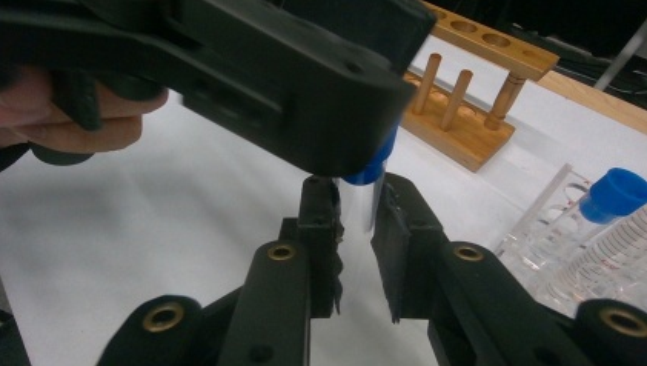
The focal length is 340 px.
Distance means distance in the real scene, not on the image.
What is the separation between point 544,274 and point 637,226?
0.042 m

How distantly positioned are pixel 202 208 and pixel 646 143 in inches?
16.61

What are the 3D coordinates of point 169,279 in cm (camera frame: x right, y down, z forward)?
(-9.6, 6.0, 20.8)

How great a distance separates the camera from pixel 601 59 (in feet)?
5.741

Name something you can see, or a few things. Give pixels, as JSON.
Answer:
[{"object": "clear blue-capped tube", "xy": [363, 192]}]

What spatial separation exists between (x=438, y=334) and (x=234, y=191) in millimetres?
202

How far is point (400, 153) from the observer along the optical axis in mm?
299

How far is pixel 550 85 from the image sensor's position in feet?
1.411

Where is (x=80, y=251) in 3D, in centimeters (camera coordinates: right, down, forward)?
(-15.8, 4.5, 21.5)

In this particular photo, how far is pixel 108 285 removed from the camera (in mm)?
202

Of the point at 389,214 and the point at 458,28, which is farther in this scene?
the point at 458,28

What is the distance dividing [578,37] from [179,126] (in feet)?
7.258

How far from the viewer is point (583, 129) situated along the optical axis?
33.8 centimetres

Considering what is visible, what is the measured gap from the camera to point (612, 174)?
12.8cm

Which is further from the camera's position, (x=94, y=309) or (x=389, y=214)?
(x=94, y=309)

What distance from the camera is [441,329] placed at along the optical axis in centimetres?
8.3

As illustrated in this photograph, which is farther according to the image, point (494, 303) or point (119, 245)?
point (119, 245)

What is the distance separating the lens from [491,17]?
4.830 ft
